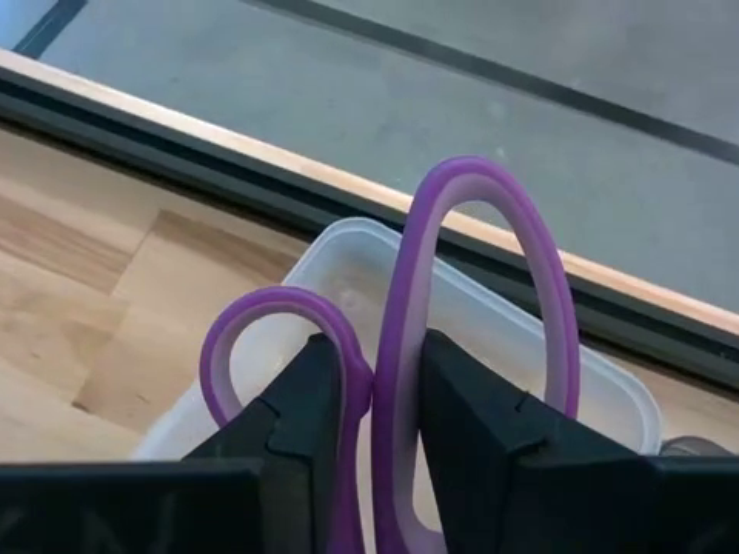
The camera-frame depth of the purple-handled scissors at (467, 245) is 219 mm.
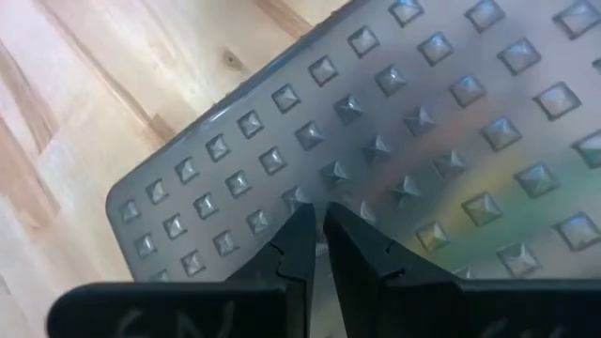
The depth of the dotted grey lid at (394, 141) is 123 mm.
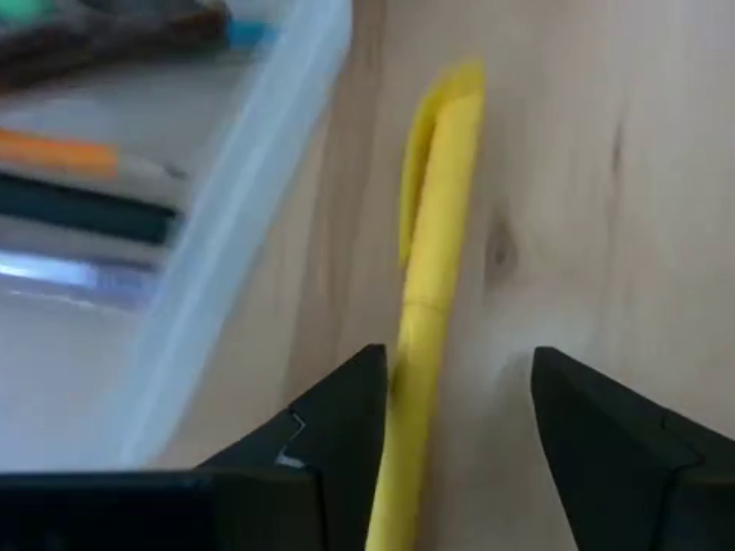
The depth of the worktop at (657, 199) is 119 mm.
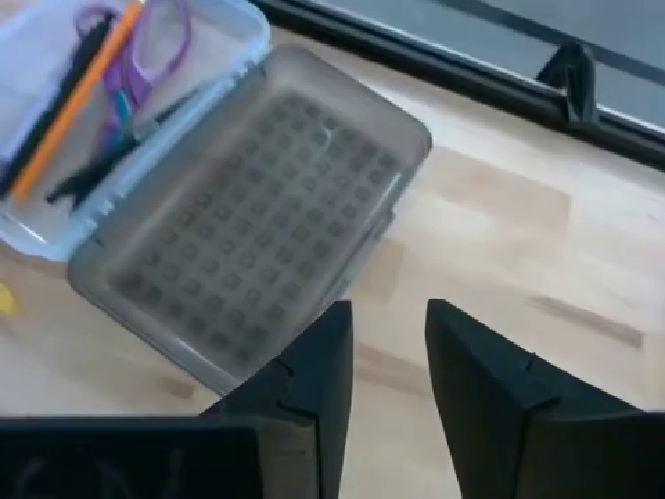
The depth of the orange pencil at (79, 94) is 310 mm.
